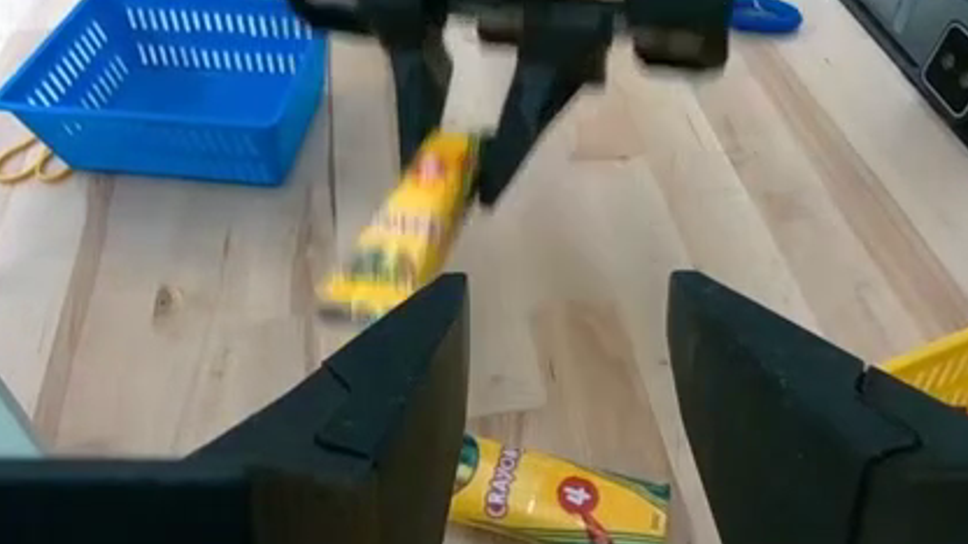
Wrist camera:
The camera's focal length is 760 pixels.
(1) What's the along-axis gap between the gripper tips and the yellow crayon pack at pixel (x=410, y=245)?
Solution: 13.2 centimeters
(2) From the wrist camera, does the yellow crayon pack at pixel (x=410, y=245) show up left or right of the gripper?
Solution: left
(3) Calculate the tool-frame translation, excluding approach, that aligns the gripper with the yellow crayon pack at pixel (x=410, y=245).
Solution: left by 4.3 centimeters, then down by 5.5 centimeters
